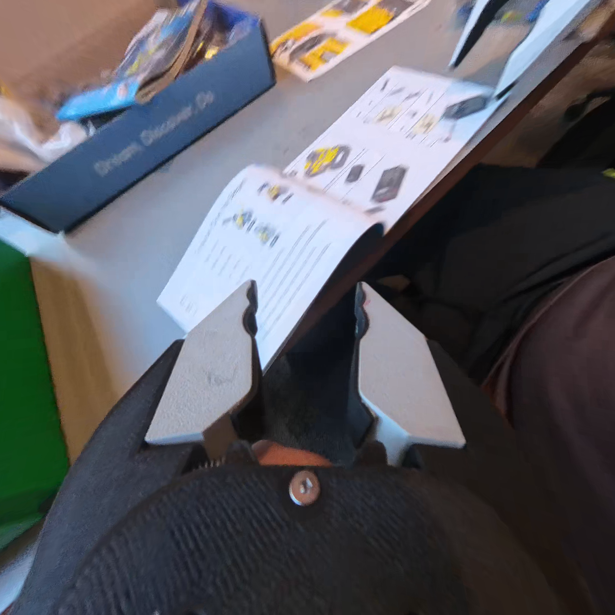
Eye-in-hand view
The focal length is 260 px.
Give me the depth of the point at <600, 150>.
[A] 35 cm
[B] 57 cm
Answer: [B] 57 cm
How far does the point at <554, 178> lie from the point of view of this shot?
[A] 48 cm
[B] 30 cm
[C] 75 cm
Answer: [B] 30 cm
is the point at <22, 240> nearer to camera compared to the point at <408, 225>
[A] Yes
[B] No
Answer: [B] No
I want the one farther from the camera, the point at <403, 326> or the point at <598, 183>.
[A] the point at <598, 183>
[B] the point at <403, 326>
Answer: [A] the point at <598, 183>
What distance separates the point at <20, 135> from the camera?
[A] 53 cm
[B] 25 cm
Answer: [B] 25 cm
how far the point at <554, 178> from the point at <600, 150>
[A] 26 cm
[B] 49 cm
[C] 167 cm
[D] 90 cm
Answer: [B] 49 cm
